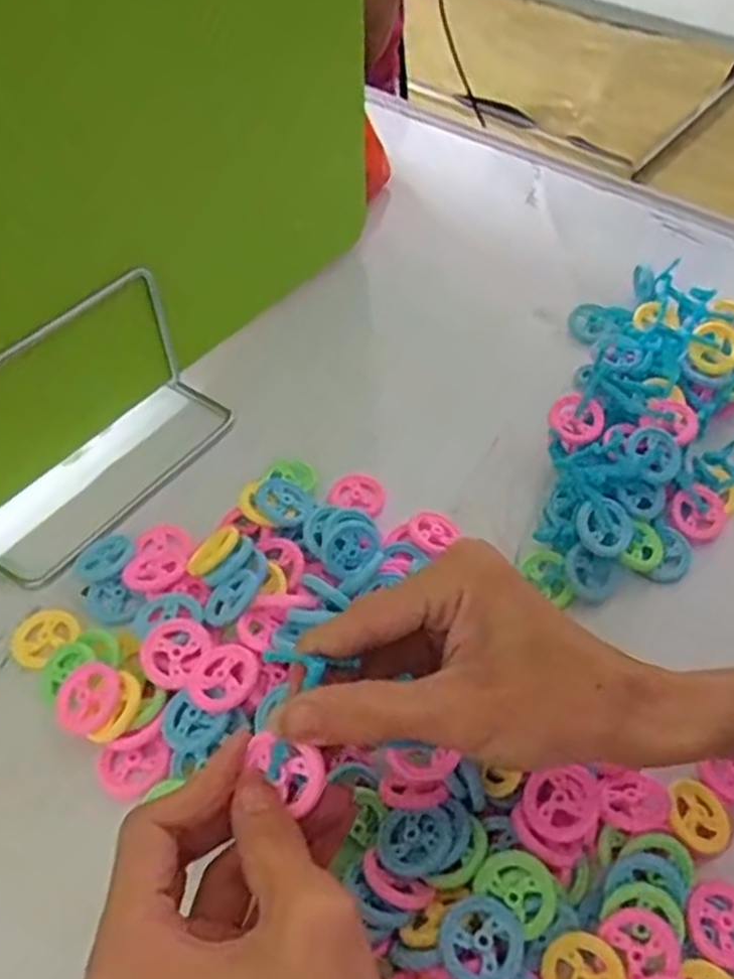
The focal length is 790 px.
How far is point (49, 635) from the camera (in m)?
0.359
